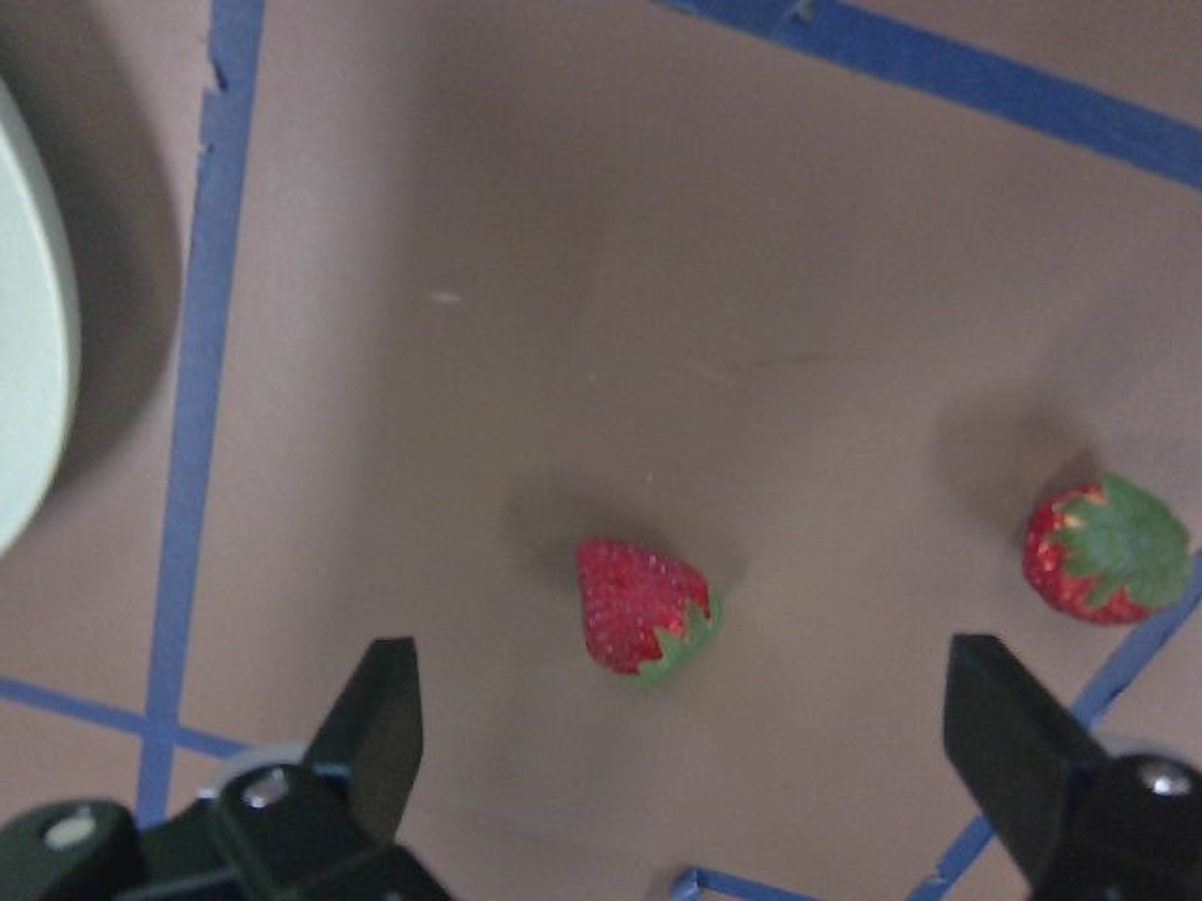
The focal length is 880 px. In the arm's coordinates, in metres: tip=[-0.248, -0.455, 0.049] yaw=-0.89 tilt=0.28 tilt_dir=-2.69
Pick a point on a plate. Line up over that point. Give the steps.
Plate: at (40, 308)
Spot straight below the gripper: (682, 504)
Offset right in the picture ≈ -0.131 m
Offset up in the picture ≈ 0.053 m
Picture right, in the arm's axes = (cos(yaw), sin(yaw)) = (cos(-0.89), sin(-0.89)) = (0.629, -0.777)
Picture up, in the arm's axes = (-sin(yaw), cos(yaw)) = (0.777, 0.629)
Move = offset right × picture right + offset up × picture up = -0.131 × (0.629, -0.777) + 0.053 × (0.777, 0.629) = (-0.041, 0.135) m
Target = tip + move = (-0.248, -0.455) + (-0.041, 0.135) = (-0.289, -0.320) m
Length of the move = √((-0.041)² + 0.135²) = 0.141 m
Already lined up (within 0.02 m)? 0.141 ≥ 0.02, so no
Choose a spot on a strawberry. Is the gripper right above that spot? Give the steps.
Strawberry: at (1109, 549)
Spot straight below the gripper: (682, 504)
Offset right in the picture ≈ 0.086 m
Offset up in the picture ≈ 0.005 m, after correcting for the viewing angle (in raw pixels, the point is below the landing spot)
Picture right, in the arm's axes = (cos(yaw), sin(yaw)) = (cos(-0.89), sin(-0.89)) = (0.629, -0.777)
Picture up, in the arm's axes = (-sin(yaw), cos(yaw)) = (0.777, 0.629)
Move = offset right × picture right + offset up × picture up = 0.086 × (0.629, -0.777) + 0.005 × (0.777, 0.629) = (0.058, -0.064) m
Target = tip + move = (-0.248, -0.455) + (0.058, -0.064) = (-0.190, -0.519) m
Length of the move = √(0.058² + (-0.064)²) = 0.086 m
Lined up (within 0.02 m)? 0.086 ≥ 0.02, so no
